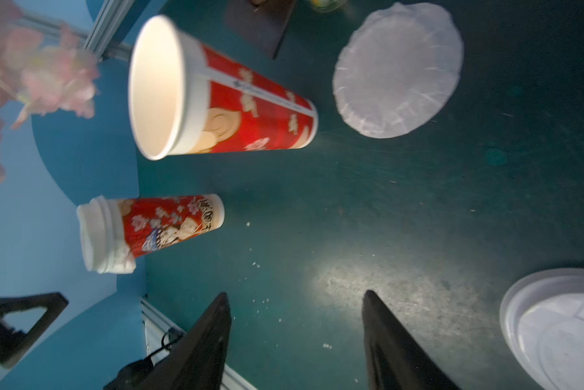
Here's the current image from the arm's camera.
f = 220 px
Input: Suppose a sheet of paper hides the photo's right half. Would most of the leak-proof paper at pixel (397, 71) be hidden?
Output: yes
Input: When laying out callouts, which side of the open milk tea cup, right or left, is nearer the gripper?
Output: right
